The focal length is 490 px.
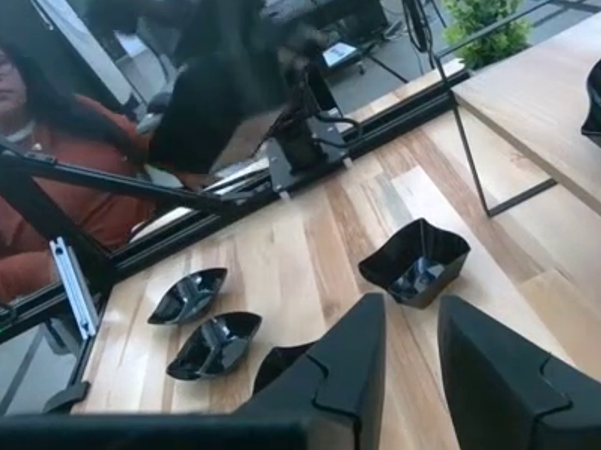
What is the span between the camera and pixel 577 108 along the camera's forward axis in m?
0.311

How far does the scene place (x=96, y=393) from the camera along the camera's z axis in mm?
615

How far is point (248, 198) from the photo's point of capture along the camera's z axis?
77.5cm

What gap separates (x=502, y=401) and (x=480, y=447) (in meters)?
0.015

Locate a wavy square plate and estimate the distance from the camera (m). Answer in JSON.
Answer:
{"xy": [415, 258], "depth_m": 0.497}

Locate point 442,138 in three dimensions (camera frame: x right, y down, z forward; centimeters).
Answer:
(20.5, -12.4, 68.3)

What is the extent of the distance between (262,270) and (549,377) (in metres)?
0.596

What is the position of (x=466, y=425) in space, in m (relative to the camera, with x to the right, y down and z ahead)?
(0.029, 0.035, 0.082)

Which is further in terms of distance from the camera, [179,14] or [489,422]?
[179,14]

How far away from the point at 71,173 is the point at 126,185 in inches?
2.62

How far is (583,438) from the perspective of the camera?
0.046 m

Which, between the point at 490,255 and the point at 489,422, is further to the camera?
the point at 490,255

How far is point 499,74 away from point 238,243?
455mm

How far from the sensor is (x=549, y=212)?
0.461m

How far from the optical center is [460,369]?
85 mm

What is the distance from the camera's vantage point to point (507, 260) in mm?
443

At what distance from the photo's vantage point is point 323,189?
0.743 metres
